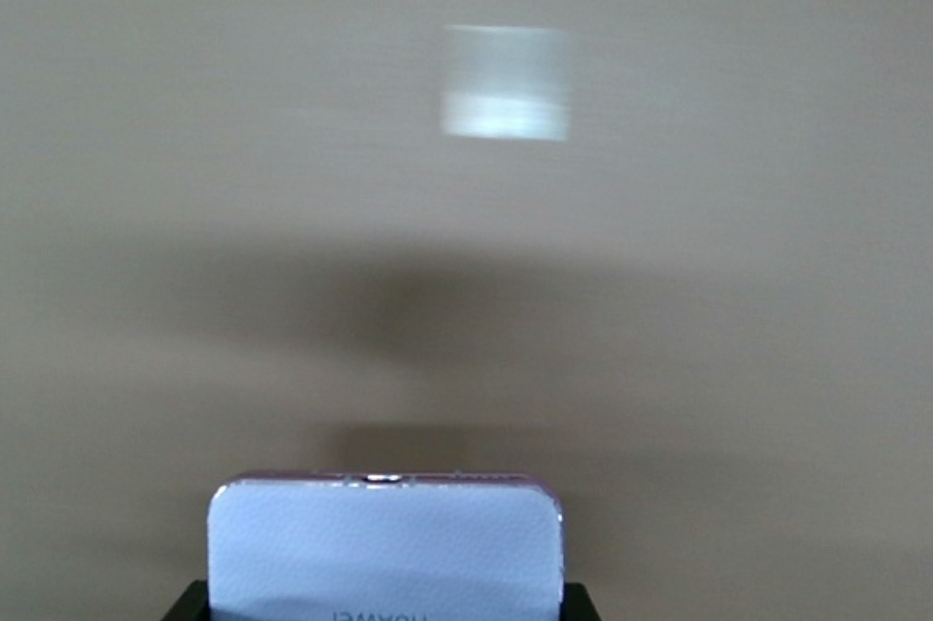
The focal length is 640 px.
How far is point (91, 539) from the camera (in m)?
0.222
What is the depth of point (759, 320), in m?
0.193
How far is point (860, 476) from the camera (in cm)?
20.4
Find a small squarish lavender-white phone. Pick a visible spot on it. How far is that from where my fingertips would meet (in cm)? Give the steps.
Where the fingertips would meet: pixel (387, 604), depth ≈ 16.4 cm
Small squarish lavender-white phone: pixel (383, 603), depth ≈ 12.8 cm
Forward = object depth - fingertip depth = 12.8 - 16.4 = -3.6 cm
Right of the fingertips ≈ 0.1 cm
Down from the fingertips ≈ -1.4 cm
Total distance = √(forward² + right² + down²) = √((-3.6)² + 0.1² + (-1.4)²) = 3.9 cm
